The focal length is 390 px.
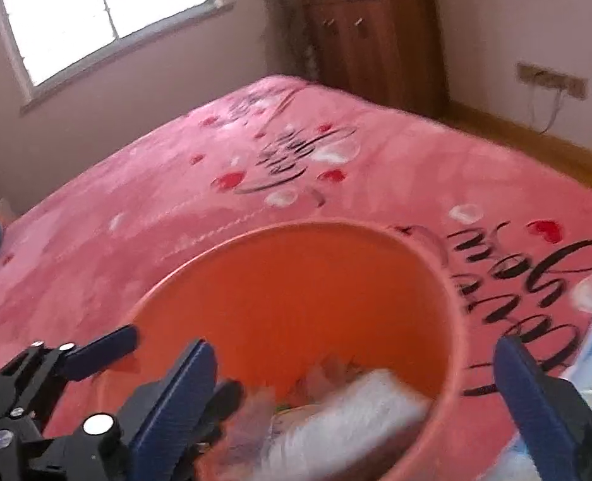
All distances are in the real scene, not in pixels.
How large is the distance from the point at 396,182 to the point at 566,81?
1.124 m

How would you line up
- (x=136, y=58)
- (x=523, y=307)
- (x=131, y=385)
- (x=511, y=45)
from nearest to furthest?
1. (x=131, y=385)
2. (x=523, y=307)
3. (x=511, y=45)
4. (x=136, y=58)

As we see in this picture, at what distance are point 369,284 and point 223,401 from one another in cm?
13.1

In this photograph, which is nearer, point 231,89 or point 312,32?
point 312,32

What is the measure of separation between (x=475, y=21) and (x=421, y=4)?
28.4 centimetres

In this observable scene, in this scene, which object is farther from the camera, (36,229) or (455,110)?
(455,110)

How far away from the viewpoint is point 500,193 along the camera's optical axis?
0.560 meters

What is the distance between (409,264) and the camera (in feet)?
0.702

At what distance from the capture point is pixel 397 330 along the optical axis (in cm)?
25.3

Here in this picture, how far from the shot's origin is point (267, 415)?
0.280 metres

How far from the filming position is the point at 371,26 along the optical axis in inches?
66.61

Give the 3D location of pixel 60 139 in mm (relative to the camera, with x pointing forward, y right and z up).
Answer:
(2178, -1587, 647)

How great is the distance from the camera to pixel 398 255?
22.2 centimetres

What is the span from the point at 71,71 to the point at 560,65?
2.674m

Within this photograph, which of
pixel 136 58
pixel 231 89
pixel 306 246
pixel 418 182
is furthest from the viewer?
pixel 231 89

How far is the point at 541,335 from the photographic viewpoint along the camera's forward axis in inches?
14.33

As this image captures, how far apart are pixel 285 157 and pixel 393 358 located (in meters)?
0.681

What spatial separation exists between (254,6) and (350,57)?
0.857m

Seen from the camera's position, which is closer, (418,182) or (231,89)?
(418,182)

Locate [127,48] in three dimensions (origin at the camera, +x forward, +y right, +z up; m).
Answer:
(2.104, -1.120, 1.191)

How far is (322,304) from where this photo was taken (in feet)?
0.945

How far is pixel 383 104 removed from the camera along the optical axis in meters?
1.971

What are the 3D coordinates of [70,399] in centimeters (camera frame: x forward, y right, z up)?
(53.5, -38.9, -26.0)
